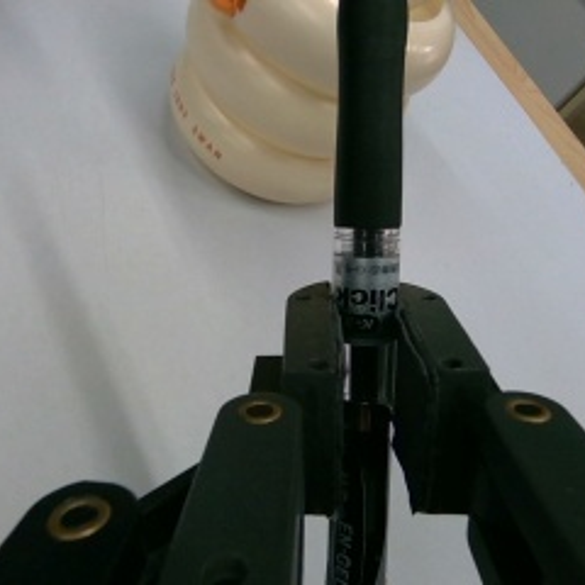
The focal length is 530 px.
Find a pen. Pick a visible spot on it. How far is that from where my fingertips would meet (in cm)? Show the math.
Where the fingertips would meet: pixel (355, 322), depth ≈ 11.2 cm
Pen: pixel (381, 30), depth ≈ 8.2 cm
Ahead = object depth − fingertip depth = 8.2 − 11.2 = -3.0 cm
Right of the fingertips ≈ 0.2 cm
Down from the fingertips ≈ -4.7 cm
Straight-line distance = √(ahead² + right² + down²) = √((-3.0)² + 0.2² + (-4.7)²) = 5.6 cm
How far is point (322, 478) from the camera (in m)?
0.074
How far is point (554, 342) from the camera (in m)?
0.294
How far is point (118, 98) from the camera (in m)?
0.245
